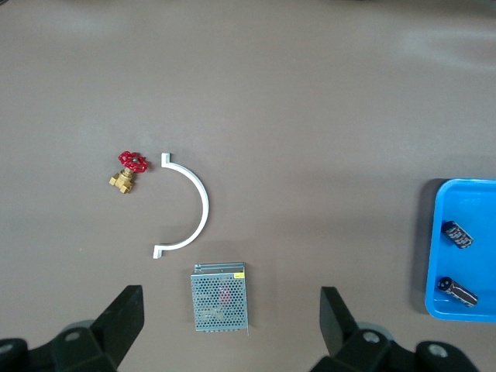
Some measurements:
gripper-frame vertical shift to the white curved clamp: up: 0.09 m
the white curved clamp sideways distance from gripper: left: 0.14 m
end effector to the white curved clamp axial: 0.39 m
